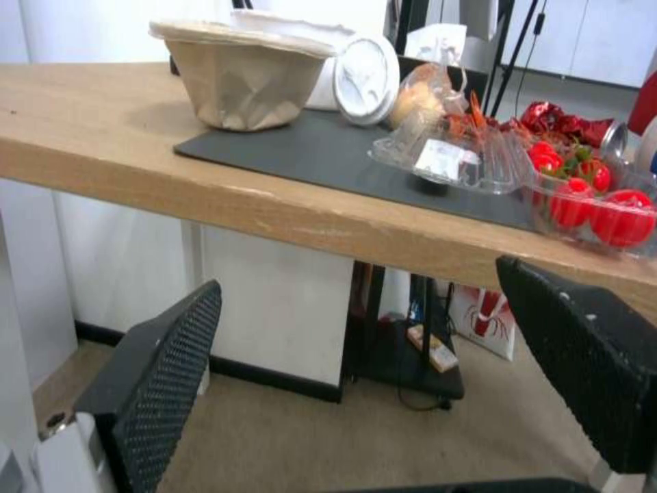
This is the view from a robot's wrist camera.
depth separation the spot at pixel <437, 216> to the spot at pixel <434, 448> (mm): 769
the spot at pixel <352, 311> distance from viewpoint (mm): 1288
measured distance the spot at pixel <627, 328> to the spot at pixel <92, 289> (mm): 1272
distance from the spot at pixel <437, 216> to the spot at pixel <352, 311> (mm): 1079
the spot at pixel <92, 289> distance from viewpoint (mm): 1048
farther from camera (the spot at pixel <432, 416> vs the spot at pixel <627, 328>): spot at pixel <432, 416>
